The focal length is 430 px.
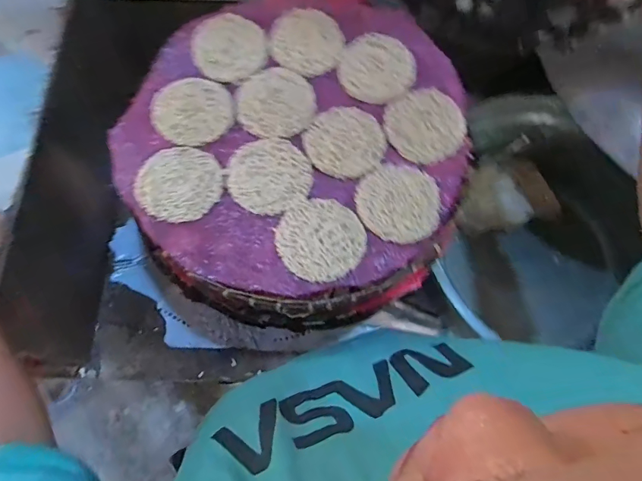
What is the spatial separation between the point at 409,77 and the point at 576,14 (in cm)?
19.6

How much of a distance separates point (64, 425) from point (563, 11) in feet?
4.93

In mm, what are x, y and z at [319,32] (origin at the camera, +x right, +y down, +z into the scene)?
(-2, -231, 477)

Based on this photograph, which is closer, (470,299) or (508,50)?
(508,50)

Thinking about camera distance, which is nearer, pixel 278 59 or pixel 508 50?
pixel 278 59

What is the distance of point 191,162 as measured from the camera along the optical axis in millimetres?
426

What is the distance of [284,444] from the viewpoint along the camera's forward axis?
11.64 inches

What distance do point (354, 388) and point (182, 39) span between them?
40.8 centimetres

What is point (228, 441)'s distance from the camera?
1.045ft

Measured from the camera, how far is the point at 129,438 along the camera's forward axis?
1.28 meters

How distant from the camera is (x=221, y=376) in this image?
0.65m

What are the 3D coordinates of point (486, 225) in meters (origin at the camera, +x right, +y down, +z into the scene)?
(0.278, -0.025, 0.721)

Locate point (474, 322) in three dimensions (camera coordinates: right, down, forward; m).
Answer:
(0.187, 0.099, 0.524)

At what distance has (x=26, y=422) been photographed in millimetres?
345

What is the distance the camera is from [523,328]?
0.70 metres

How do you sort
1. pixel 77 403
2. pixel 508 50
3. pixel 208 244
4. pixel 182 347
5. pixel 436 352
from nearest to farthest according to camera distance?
pixel 436 352
pixel 208 244
pixel 508 50
pixel 182 347
pixel 77 403

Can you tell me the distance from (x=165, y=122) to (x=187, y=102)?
0.03 metres

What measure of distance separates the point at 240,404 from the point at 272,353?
0.31 m

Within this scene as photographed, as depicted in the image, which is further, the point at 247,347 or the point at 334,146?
the point at 247,347

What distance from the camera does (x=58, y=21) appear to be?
1.820ft

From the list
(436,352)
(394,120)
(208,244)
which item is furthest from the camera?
(394,120)

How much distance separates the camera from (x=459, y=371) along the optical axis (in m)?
0.33

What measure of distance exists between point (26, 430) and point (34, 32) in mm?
478
